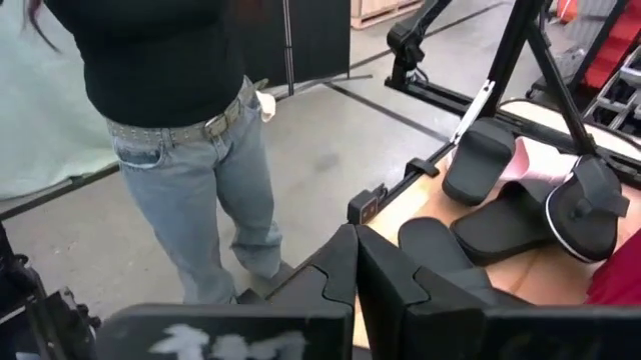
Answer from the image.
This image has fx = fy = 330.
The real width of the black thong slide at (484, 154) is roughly 8.7 cm.
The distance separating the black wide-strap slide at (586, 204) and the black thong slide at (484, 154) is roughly 18.1 cm.
